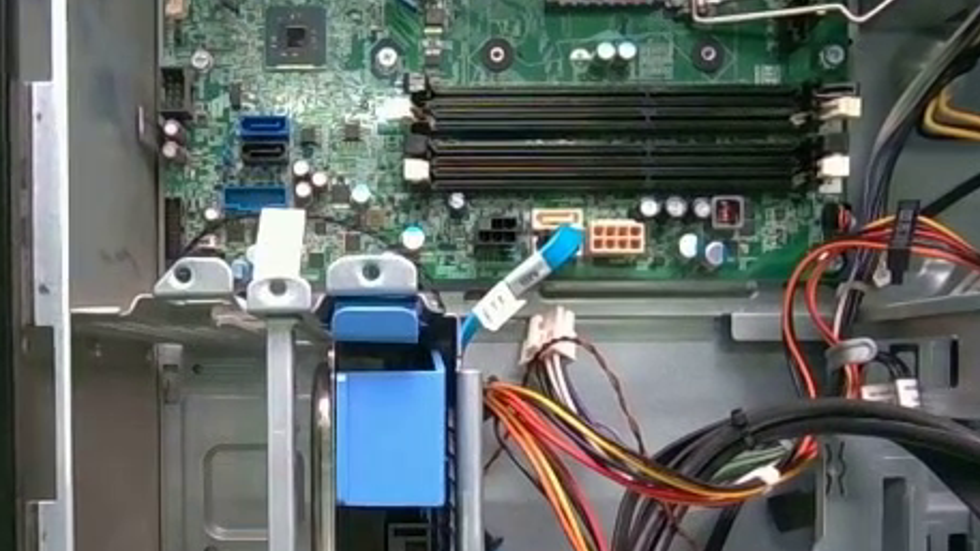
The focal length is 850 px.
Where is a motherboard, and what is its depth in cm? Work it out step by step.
Pixel: (459, 61)
Edges: (161, 77), (848, 77)
Apparent size = 848 - 161 = 687 px
True size ≈ 24.5 cm
Distance = focal length · true size / apparent size = 850 · 24.5 / 687 = 30.3 cm
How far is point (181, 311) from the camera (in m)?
0.188
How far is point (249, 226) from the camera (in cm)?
30.3
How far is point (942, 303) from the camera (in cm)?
24.4
